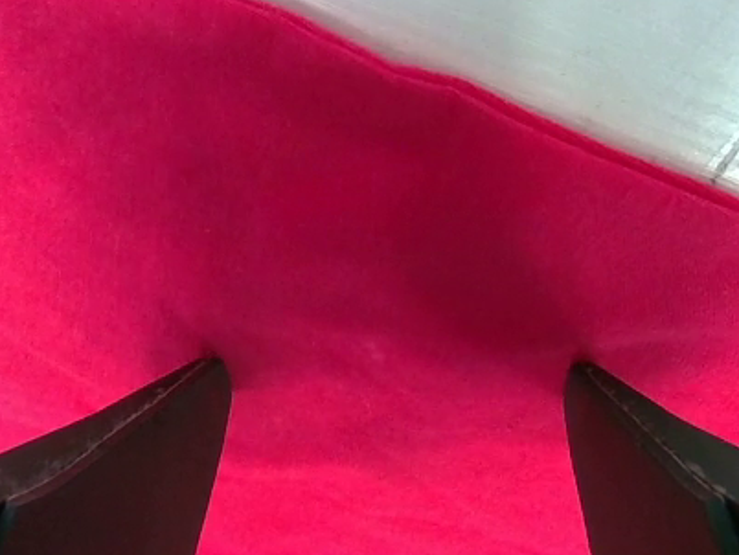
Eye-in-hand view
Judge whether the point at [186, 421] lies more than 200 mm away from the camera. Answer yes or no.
No
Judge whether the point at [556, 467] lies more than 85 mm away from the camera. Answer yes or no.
Yes
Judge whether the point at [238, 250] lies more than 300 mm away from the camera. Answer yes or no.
No
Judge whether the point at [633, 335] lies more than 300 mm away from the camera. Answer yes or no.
No
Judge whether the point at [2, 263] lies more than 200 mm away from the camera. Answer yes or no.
No
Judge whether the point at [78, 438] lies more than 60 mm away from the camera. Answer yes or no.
Yes
